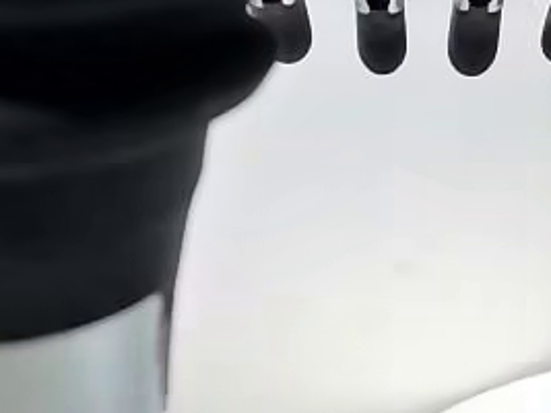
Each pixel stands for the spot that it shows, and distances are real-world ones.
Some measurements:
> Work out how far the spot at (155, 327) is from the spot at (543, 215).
0.513m.
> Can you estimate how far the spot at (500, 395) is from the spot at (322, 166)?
0.316m.
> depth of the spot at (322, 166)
0.603m.
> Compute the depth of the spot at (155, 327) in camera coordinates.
0.093m.
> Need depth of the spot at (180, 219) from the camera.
0.084m.
